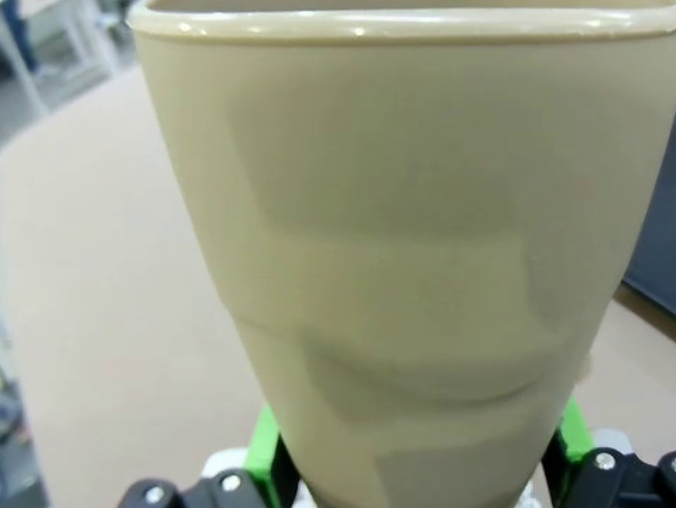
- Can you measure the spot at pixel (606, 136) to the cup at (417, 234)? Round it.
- 2 cm
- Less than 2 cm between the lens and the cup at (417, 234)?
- no
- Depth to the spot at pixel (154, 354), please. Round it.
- 26 cm
